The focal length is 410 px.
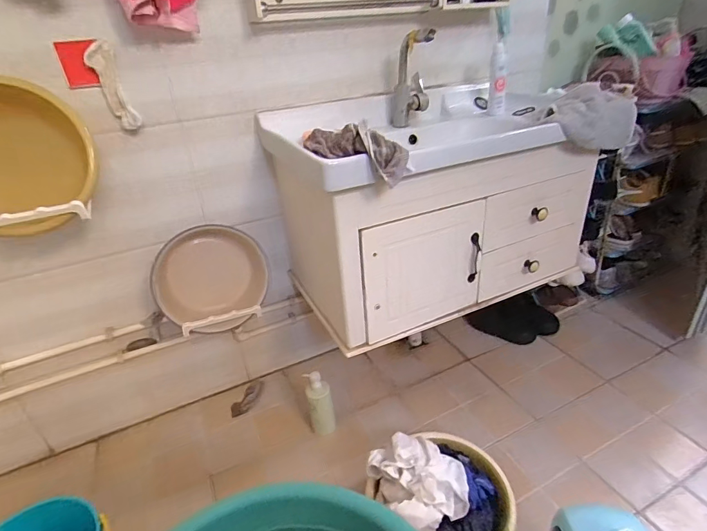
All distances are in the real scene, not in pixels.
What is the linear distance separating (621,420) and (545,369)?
0.802 feet

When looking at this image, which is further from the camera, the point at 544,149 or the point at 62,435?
the point at 62,435

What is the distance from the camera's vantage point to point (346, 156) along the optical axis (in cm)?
75.6

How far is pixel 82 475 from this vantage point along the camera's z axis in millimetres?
1217

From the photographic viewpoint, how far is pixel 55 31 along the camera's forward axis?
2.787ft

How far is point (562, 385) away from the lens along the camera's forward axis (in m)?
1.308

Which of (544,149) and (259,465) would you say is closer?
(544,149)

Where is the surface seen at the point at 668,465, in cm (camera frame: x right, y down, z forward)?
(82.1, 52.1, 105.7)

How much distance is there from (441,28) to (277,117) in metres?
0.535

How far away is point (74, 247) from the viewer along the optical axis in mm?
1023

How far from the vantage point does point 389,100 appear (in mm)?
1156

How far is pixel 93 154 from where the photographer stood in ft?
2.778

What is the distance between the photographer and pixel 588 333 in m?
1.634

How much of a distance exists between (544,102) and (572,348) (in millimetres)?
979

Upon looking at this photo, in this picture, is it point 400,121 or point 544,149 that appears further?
point 400,121

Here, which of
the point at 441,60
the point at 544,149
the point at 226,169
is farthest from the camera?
the point at 441,60

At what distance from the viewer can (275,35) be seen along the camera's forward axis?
1.045m

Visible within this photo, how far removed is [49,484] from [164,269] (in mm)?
760

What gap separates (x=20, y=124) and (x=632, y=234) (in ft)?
6.453

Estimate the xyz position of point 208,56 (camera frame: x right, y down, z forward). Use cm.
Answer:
(-35.9, -51.7, 100.3)

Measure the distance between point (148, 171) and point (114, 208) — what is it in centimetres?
12.5

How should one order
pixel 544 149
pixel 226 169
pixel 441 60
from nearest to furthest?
pixel 544 149
pixel 226 169
pixel 441 60

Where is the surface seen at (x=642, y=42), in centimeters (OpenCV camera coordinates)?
(88.9, -68.7, 124.9)
